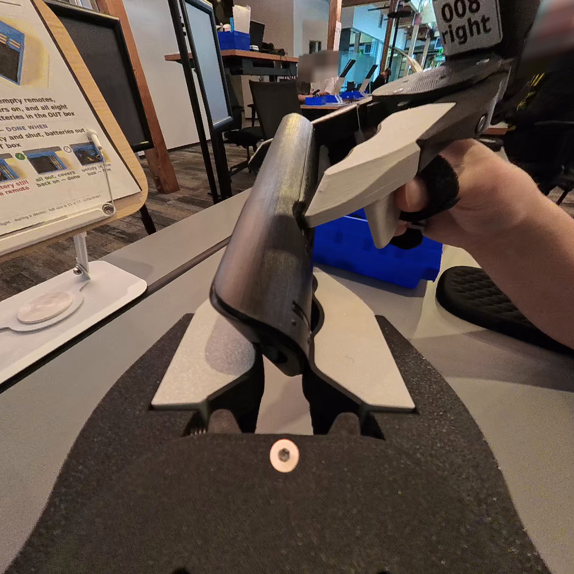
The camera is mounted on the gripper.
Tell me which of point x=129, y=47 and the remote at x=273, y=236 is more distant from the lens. point x=129, y=47
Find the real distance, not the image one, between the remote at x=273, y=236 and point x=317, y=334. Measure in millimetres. 38 mm
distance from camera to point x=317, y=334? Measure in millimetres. 86 mm
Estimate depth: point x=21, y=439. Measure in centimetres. 22.3 cm
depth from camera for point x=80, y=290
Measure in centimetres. 38.1 cm
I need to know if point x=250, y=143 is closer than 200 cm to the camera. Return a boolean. false
